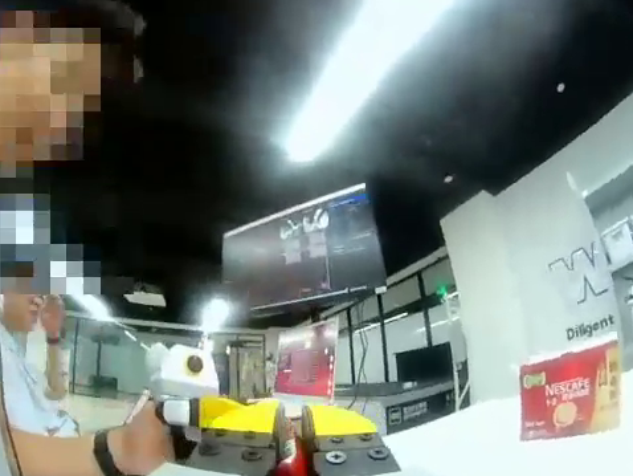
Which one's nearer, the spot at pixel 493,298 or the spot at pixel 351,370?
When the spot at pixel 493,298 and the spot at pixel 351,370 are compared by distance to the camera, the closer is the spot at pixel 493,298.
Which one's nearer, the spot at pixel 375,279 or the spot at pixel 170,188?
When the spot at pixel 375,279 and the spot at pixel 170,188 are compared by distance to the camera, the closer is the spot at pixel 375,279.
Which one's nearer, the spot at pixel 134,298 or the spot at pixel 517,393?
When the spot at pixel 134,298 and the spot at pixel 517,393 are compared by distance to the camera, the closer is the spot at pixel 517,393.
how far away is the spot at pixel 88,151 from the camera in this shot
The z-distance from the camera to the spot at pixel 88,151 is 1.79 metres.
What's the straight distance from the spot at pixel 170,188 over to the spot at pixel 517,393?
From the spot at pixel 170,188 to the spot at pixel 517,393 it is 3.78 metres.
